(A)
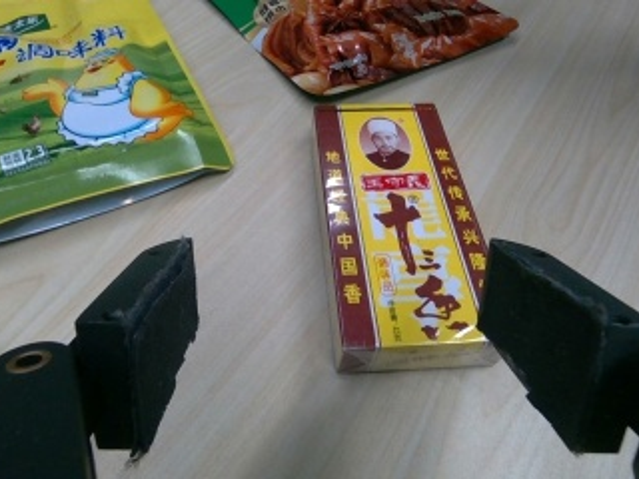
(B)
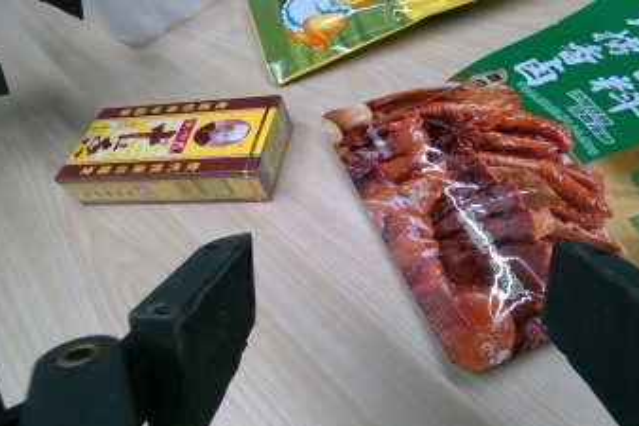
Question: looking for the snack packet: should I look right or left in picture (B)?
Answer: right

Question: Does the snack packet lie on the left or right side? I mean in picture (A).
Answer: left

